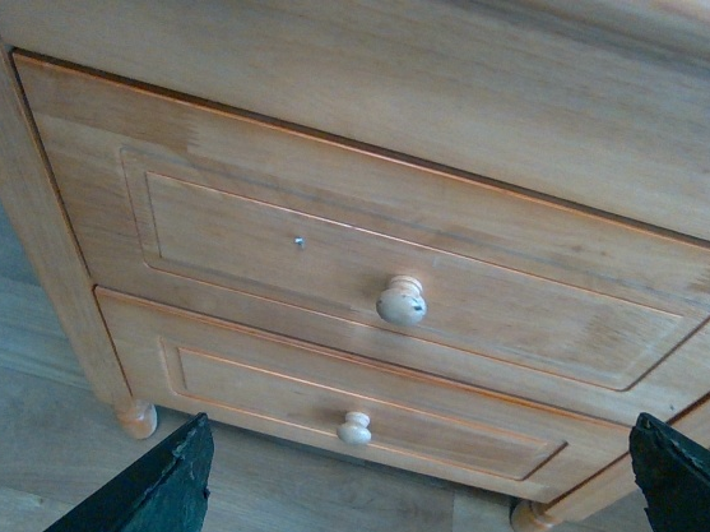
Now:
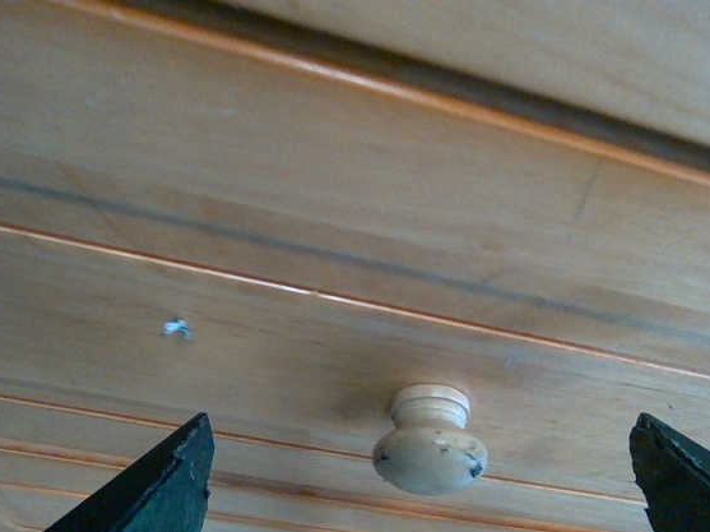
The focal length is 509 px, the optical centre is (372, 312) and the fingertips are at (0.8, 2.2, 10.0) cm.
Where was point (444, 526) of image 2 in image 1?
[426, 388]
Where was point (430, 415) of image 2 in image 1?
[401, 286]
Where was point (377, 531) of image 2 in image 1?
[388, 394]
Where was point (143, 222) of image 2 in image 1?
[294, 196]
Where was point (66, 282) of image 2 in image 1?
[259, 220]
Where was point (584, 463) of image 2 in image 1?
[487, 332]
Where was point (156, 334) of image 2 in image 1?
[288, 245]
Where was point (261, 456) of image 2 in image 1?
[326, 326]
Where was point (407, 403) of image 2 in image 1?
[393, 283]
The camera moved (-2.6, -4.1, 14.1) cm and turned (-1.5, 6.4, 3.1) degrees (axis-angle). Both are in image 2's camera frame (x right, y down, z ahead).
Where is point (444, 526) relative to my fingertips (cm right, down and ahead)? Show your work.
Match in image 1: (426, 388)
Lens distortion: small
Corrected for the turn = (426, 388) rotated by (1.5, -6.4, -3.1) degrees = (373, 373)
Shift in y = 373 - 526 = -153 px
Pixels from centre = 373 - 312 = 61 px
Depth = (focal length * move down - pixels from centre * move ahead) / shift = (509 * (-4.1) - 61 * 14.1) / (-153) = (-2086.9 - 860.1) / (-153) = -2947 / (-153) = 19.3 cm
Right of the camera = (x - centre x) * depth / focal length = (444 - 372) * 19.3 / 509 = 2.7 cm
Down from the camera = (y - centre y) * depth / focal length = (526 - 312) * 19.3 / 509 = 8.1 cm
From the fingertips = (right, down, depth) - fingertips = (2.7, 8.1, 19.3) - (0.8, 2.2, 10.0) = (1.9, 5.9, 9.3) cm
Is that point where the fingertips would close? no
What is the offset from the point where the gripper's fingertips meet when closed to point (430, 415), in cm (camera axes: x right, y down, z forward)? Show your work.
Match in image 1: (401, 286)
Lens distortion: small
Corrected for the turn = (401, 286) rotated by (1.5, -6.4, -3.1) degrees = (342, 273)
Shift in y = 273 - 415 = -142 px
Pixels from centre = 273 - 312 = -39 px
Depth = (focal length * move down - pixels from centre * move ahead) / shift = (509 * (-4.1) - (-39) * 14.1) / (-142) = (-2086.9 - (-549.9)) / (-142) = -1537 / (-142) = 10.8 cm
Right of the camera = (x - centre x) * depth / focal length = (430 - 372) * 10.8 / 509 = 1.2 cm
Down from the camera = (y - centre y) * depth / focal length = (415 - 312) * 10.8 / 509 = 2.2 cm
From the fingertips = (right, down, depth) - fingertips = (1.2, 2.2, 10.8) - (0.8, 2.2, 10.0) = (0.4, 0.0, 0.8) cm
Is that point where the fingertips would close? maybe
